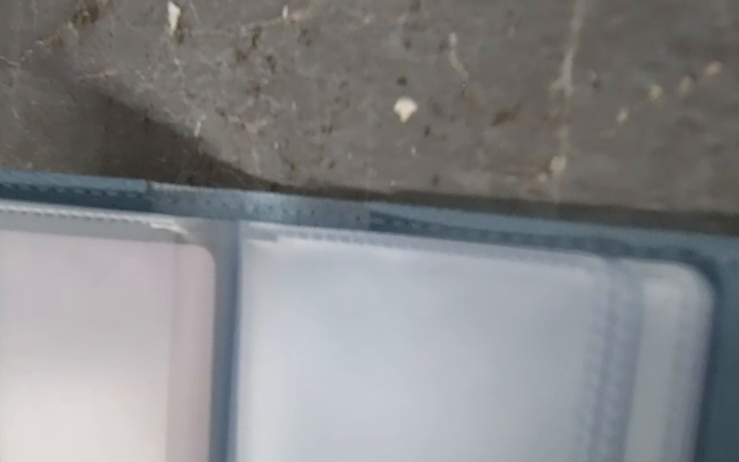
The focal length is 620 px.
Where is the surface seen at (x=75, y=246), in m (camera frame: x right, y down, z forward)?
(-0.050, 0.003, 0.102)

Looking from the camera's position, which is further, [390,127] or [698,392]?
[390,127]

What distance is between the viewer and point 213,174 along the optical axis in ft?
0.382

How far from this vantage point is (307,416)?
0.092m

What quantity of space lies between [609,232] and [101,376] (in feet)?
0.271

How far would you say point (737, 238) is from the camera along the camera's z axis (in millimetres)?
72

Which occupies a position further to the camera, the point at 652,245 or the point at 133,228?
the point at 133,228

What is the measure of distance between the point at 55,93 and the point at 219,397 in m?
0.085

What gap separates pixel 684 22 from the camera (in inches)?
3.01

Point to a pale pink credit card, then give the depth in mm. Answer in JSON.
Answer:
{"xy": [92, 444], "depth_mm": 102}

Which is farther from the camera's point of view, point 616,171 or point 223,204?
point 223,204

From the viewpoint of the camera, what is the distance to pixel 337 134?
0.102 meters

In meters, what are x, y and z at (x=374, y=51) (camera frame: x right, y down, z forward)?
(0.000, -0.025, 0.099)

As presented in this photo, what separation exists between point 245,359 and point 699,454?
0.065 m

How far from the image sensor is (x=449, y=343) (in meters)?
0.083

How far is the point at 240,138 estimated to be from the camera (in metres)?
0.113

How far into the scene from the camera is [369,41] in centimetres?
9.9

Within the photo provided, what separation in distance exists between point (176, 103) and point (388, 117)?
48 mm
